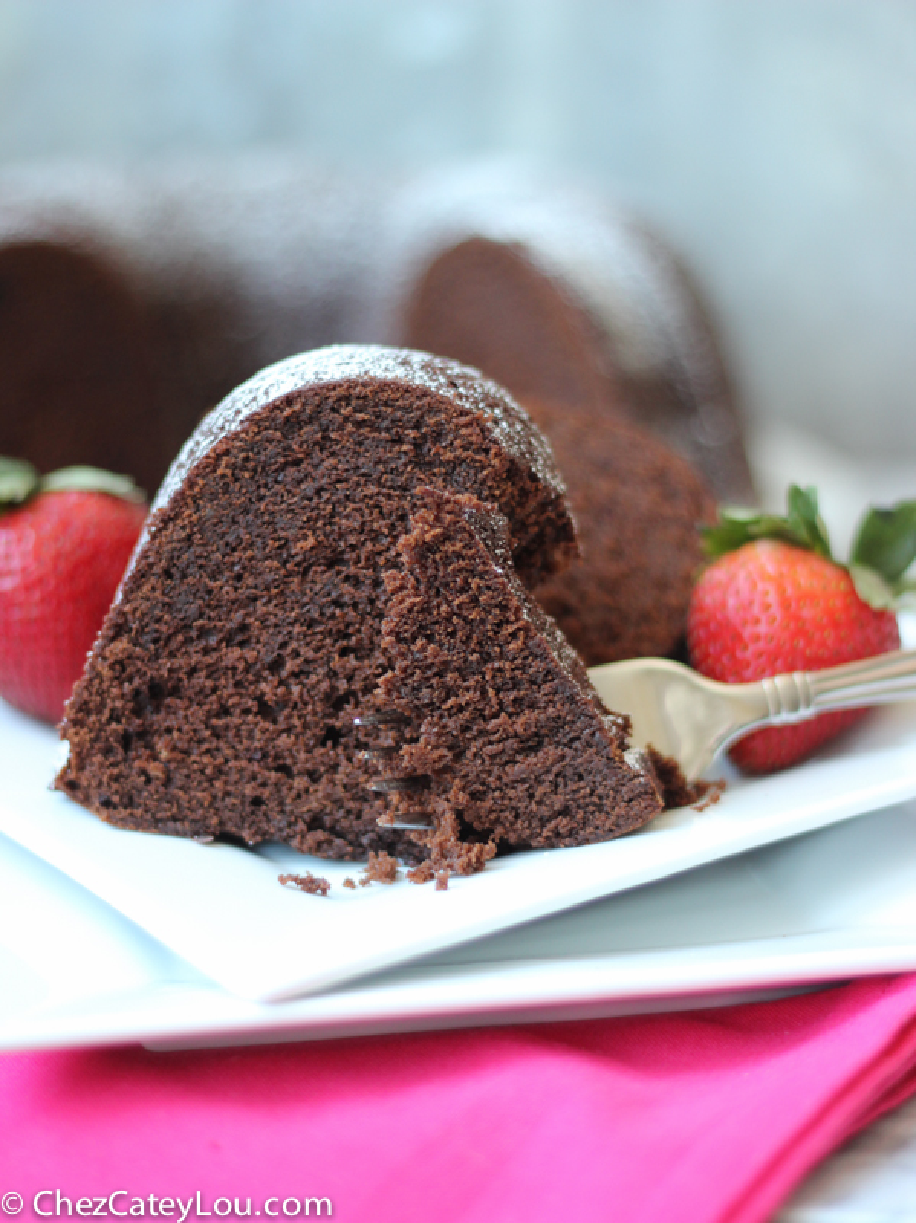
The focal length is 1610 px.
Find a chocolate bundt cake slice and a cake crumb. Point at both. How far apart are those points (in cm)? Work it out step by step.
Chocolate bundt cake slice: at (305, 604), depth ≈ 26.3 cm
Cake crumb: at (450, 852), depth ≈ 25.4 cm
Difference across the image ≈ 4.6 cm
Depth difference = 26.3 - 25.4 = 0.9 cm
Total distance = √(difference across the image² + depth difference²) = √(4.6² + 0.9²) = 4.7 cm
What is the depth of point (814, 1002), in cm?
23.8
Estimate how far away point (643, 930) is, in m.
0.245
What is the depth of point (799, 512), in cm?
30.6
